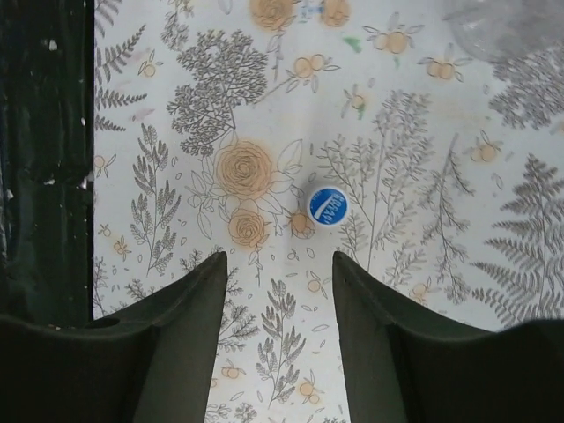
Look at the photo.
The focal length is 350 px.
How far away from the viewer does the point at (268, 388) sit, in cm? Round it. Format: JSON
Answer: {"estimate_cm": 28}
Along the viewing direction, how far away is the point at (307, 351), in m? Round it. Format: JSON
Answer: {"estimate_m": 0.27}
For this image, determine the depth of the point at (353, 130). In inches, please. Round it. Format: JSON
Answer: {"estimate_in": 9}
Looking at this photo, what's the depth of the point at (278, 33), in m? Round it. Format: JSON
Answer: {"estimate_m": 0.22}
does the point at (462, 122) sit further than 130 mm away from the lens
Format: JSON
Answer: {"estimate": true}
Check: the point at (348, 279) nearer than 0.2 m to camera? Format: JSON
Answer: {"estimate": true}
